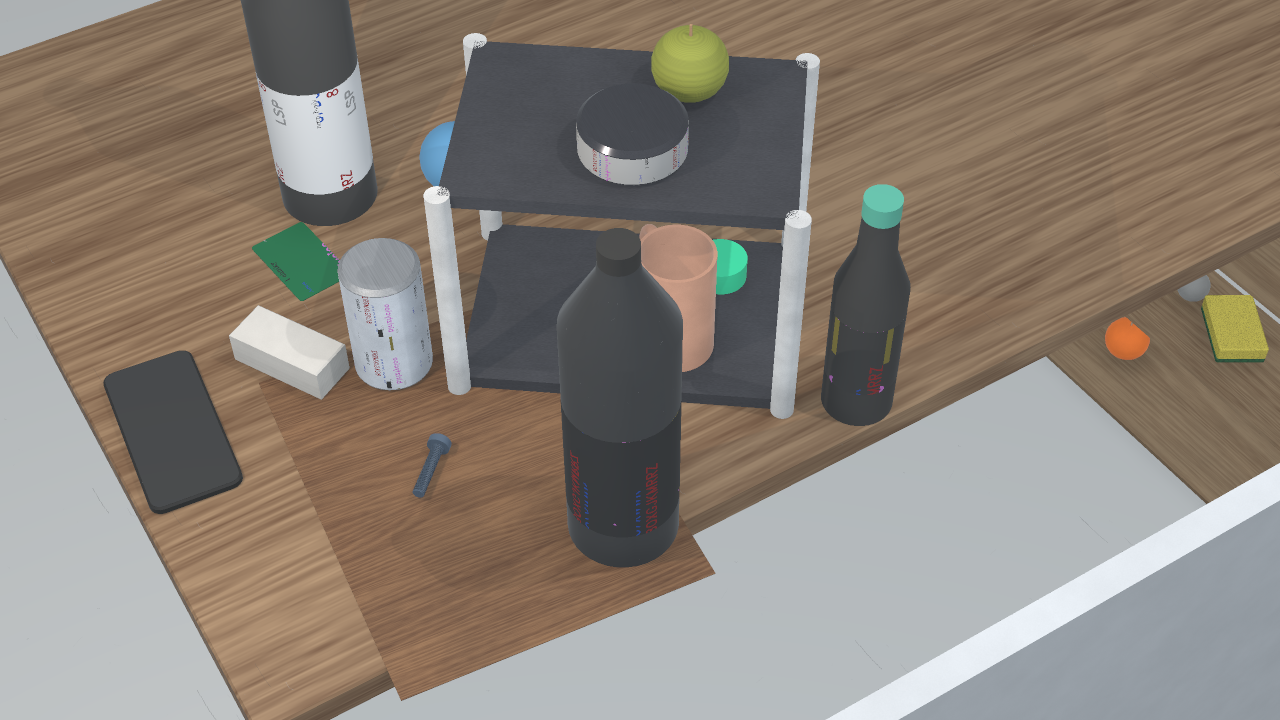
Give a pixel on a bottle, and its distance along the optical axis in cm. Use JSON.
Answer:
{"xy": [867, 316], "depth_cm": 140.0}

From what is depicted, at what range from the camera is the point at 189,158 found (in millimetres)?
1718

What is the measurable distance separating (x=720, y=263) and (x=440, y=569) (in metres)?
0.373

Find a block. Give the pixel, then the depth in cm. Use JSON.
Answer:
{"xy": [289, 352], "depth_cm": 151.1}

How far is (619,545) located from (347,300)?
0.976 ft

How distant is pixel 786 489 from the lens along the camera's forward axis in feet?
8.056

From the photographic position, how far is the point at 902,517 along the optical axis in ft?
7.953

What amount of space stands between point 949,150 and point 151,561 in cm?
123.4

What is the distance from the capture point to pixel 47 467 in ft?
8.152

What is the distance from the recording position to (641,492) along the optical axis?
133.9cm

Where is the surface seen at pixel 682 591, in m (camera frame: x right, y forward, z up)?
(0.055, 2.348, -0.299)

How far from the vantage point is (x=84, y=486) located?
246.3 cm

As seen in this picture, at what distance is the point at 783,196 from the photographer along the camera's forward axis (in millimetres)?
1361

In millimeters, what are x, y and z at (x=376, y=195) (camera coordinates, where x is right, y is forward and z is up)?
(-244, 1682, 152)

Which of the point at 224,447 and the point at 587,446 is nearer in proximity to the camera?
the point at 587,446

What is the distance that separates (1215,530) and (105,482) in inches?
70.13

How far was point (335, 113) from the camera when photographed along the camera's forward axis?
1.566 m

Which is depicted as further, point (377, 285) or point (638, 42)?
point (638, 42)

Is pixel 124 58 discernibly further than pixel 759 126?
Yes
